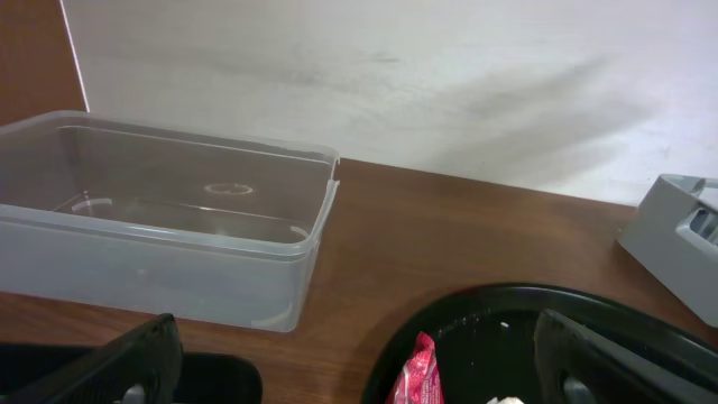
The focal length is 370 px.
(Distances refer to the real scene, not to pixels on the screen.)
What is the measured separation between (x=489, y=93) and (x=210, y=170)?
0.411 m

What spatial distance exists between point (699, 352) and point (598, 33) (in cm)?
40.6

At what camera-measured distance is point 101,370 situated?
0.220ft

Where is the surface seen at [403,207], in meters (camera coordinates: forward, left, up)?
(0.509, -0.059, -0.006)

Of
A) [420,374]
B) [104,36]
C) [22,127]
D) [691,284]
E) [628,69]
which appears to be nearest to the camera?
[420,374]

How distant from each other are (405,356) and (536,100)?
44.7cm

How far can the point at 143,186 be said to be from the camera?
42.2 centimetres

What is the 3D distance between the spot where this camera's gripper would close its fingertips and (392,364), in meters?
0.191

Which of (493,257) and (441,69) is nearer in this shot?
(493,257)

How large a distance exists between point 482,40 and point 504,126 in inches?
5.25

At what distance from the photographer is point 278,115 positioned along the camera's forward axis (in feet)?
1.997

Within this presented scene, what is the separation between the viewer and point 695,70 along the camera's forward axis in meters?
0.500

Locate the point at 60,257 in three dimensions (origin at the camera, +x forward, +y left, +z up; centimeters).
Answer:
(25.9, 21.6, -3.9)

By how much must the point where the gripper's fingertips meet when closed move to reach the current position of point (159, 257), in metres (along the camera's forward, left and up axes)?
(0.153, 0.137, -0.004)

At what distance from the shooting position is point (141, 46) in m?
0.582

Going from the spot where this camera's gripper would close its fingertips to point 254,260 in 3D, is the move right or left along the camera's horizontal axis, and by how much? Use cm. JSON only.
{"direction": "left", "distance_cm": 7.0}

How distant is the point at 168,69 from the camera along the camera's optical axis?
1.952 feet

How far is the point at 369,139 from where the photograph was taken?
60.9cm

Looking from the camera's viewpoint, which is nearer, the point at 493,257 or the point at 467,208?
the point at 493,257

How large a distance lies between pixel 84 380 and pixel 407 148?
1.879ft

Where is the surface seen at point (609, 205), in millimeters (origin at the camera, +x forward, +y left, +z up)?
(603, -416, -5)

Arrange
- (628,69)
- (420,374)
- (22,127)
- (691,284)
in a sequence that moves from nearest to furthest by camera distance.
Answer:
(420,374)
(22,127)
(691,284)
(628,69)

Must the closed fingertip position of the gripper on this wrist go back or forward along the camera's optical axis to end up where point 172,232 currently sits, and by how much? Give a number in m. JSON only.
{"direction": "forward", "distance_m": 0.140}

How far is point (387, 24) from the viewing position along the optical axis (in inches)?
20.58

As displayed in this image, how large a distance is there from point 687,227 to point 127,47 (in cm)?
82.4

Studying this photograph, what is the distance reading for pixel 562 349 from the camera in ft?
0.270

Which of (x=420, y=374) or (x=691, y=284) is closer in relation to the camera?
(x=420, y=374)
